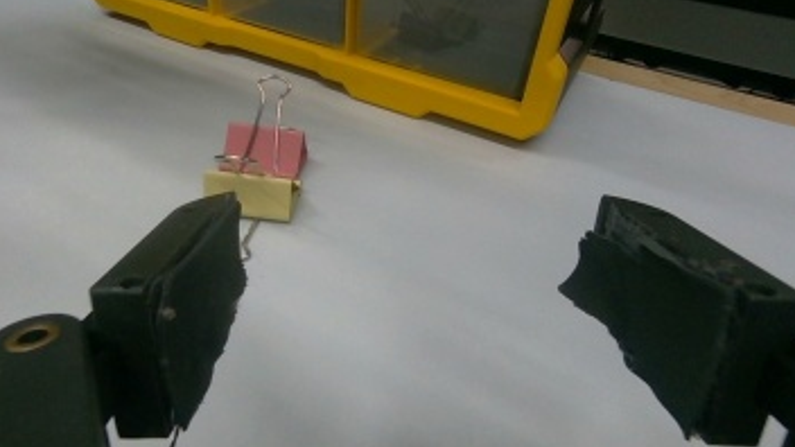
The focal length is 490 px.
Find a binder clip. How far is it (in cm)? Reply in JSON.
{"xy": [260, 161], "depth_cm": 25.4}
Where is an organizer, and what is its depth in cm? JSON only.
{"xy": [441, 16], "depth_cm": 28.4}
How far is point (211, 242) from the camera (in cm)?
8.2
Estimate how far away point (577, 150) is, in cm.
29.5
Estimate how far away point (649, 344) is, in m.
0.078
